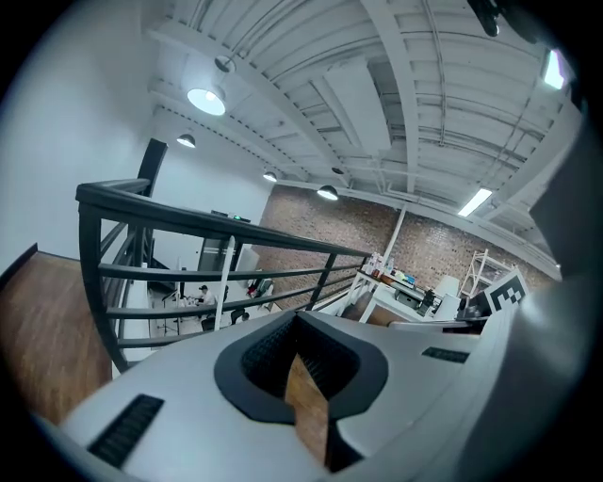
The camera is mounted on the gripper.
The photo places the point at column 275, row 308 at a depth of 381 centimetres.
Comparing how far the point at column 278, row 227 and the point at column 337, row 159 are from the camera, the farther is the point at column 278, row 227.
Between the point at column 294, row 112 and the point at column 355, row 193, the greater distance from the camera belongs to the point at column 355, row 193.
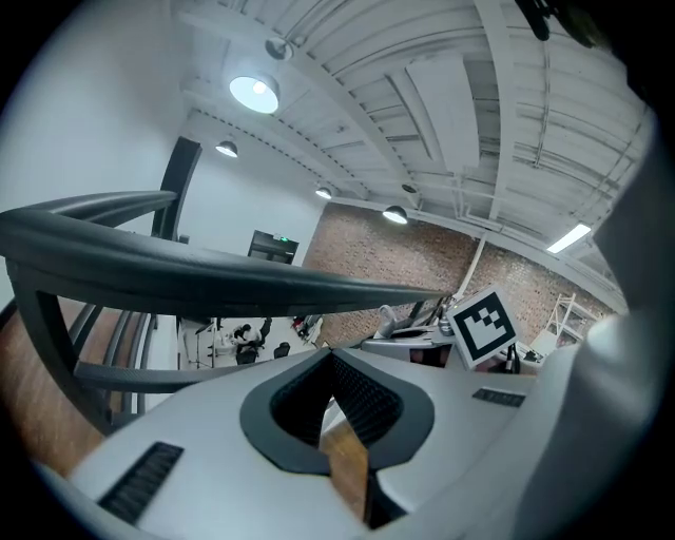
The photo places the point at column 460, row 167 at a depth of 169 centimetres.
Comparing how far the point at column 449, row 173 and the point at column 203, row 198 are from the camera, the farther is the point at column 203, row 198.
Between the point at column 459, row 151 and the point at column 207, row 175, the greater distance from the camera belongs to the point at column 207, row 175.
